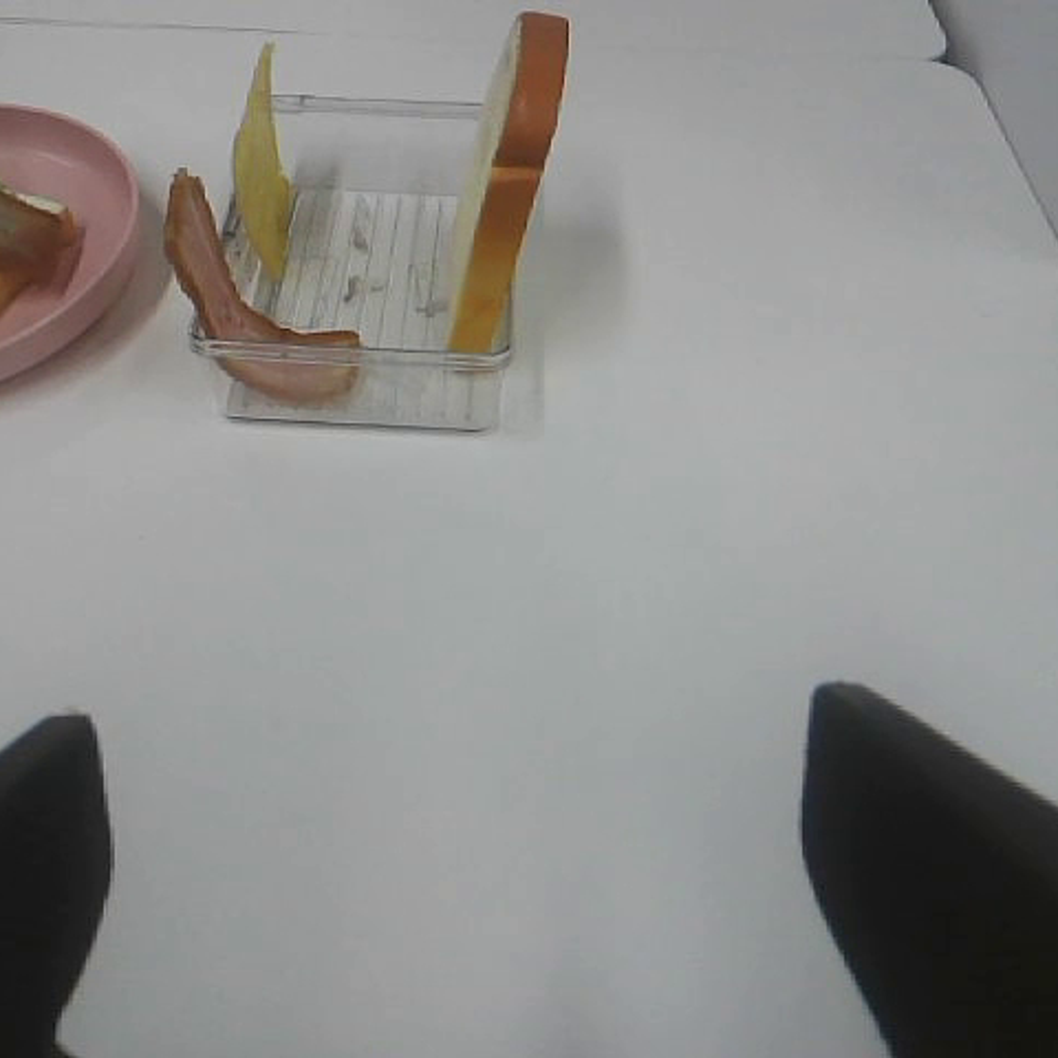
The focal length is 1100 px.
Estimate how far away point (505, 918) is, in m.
0.347
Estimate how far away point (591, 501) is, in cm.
45.7
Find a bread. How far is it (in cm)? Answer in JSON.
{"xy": [530, 78], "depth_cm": 42.5}
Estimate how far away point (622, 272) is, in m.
0.552
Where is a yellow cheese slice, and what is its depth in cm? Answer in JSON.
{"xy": [258, 181], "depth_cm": 52.3}
